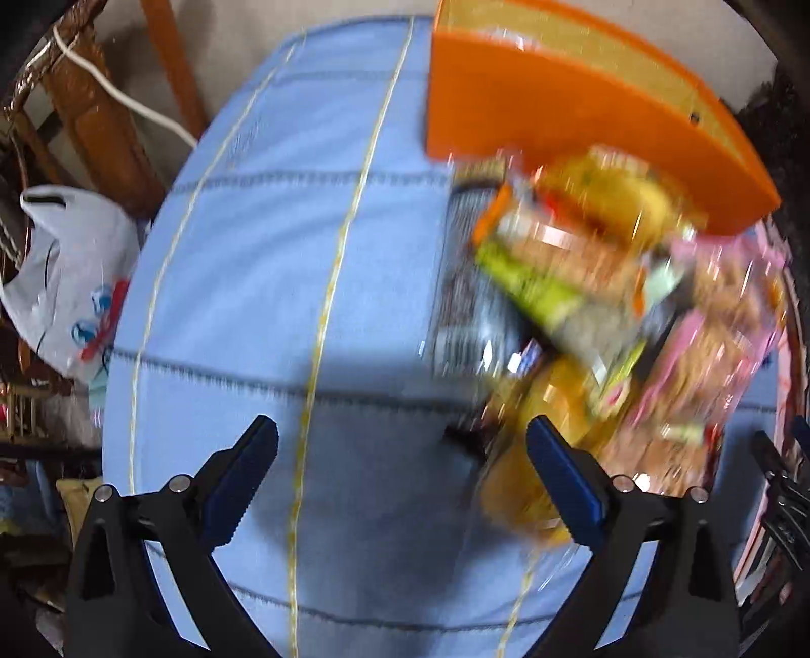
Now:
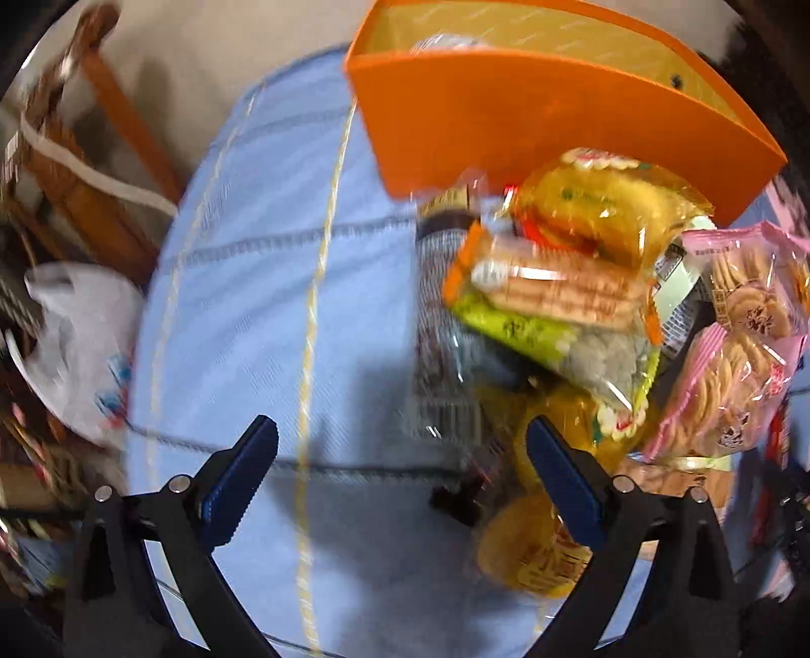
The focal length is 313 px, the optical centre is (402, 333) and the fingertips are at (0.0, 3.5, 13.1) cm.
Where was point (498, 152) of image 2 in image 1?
[533, 138]
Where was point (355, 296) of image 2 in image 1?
[385, 237]
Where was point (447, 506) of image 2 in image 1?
[458, 438]
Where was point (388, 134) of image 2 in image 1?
[447, 100]
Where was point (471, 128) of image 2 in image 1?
[519, 112]
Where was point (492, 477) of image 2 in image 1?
[500, 423]
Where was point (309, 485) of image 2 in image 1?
[316, 412]
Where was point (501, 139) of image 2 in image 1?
[541, 127]
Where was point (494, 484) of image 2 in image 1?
[501, 431]
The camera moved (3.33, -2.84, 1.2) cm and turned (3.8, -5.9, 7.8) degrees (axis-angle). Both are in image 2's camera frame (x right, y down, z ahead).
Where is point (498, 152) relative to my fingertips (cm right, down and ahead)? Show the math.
Same point in image 1: (533, 138)
Lens distortion: too large to triangulate
Depth ~ 16.8 cm
Right of the camera ~ 6.2 cm
Down from the camera ~ -11.6 cm
From the fingertips = (right, down, depth) - fingertips = (6.2, -11.6, 16.8) - (0.0, 3.5, 13.1) = (6.2, -15.1, 3.7) cm
If I closed now, would that point be between the fingertips? no
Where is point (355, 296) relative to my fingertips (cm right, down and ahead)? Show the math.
Same point in image 1: (385, 237)
Lens distortion: small
Corrected for the turn = (385, 237) rotated by (-3.8, 5.9, -7.8) degrees = (406, 260)
Parallax in x = 406 - 355 = 51 px
Pixels from centre = 406 - 402 = 4 px
Depth = (focal length * move right - pixels from centre * move ahead) / parallax = (313 * 3.33 - 4 * 1.2) / 51 = (1042.29 - 4.8) / 51 = 1037.49 / 51 = 20.3 cm
Right of the camera = (x - centre x) * depth / focal length = (355 - 402) * 20.3 / 313 = -3.0 cm
Down from the camera = (y - centre y) * depth / focal length = (296 - 333) * 20.3 / 313 = -2.4 cm
From the fingertips = (right, down, depth) - fingertips = (-3.0, -2.4, 20.3) - (0.0, 3.5, 13.1) = (-3.0, -5.9, 7.2) cm
If I closed now, would that point be between the fingertips? no
